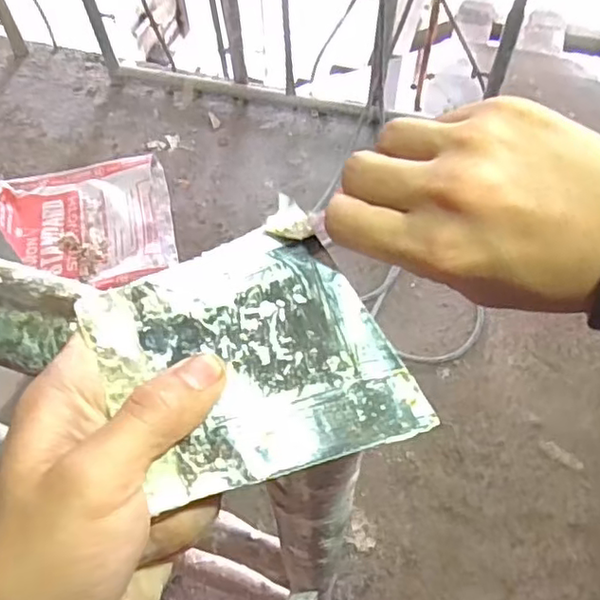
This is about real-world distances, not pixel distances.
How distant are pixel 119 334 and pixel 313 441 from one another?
0.079 meters

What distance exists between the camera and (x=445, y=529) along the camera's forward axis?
1328 mm

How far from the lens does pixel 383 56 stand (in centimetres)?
170.9

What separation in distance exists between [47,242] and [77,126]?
47.1 centimetres

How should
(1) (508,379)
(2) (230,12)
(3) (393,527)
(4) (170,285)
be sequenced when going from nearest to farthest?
1. (4) (170,285)
2. (3) (393,527)
3. (1) (508,379)
4. (2) (230,12)

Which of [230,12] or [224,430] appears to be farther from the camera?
[230,12]

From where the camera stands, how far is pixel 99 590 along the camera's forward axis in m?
0.174

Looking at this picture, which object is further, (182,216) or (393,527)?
(182,216)

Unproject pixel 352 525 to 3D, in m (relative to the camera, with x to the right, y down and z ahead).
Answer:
(0.111, 0.482, 1.337)

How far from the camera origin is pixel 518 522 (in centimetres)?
132.4

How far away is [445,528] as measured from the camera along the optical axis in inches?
52.33

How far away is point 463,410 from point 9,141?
1.571m

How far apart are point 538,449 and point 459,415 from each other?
0.617 feet

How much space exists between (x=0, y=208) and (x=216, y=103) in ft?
2.389

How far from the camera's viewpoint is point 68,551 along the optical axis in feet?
0.559

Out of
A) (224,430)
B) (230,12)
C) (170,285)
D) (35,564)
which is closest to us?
(35,564)

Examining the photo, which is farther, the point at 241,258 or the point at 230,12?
the point at 230,12

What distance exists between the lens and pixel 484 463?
1.378 m

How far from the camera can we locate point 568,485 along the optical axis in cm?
137.6

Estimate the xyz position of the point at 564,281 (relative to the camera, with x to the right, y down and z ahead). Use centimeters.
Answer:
(9.1, -0.7, 21.6)

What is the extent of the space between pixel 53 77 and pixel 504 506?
1874mm

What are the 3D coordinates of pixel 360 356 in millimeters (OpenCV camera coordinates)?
(22, 20, 223)

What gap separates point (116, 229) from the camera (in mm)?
1724
